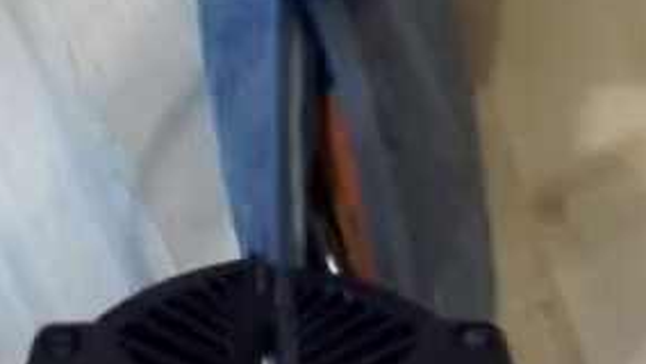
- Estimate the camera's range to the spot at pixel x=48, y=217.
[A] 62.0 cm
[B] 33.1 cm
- B
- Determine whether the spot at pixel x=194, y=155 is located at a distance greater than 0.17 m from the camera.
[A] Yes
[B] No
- A
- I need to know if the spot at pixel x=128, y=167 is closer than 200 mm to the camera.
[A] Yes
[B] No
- B
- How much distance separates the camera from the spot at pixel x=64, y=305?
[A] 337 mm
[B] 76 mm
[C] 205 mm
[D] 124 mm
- A
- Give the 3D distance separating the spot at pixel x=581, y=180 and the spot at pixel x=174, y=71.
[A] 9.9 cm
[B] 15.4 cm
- B
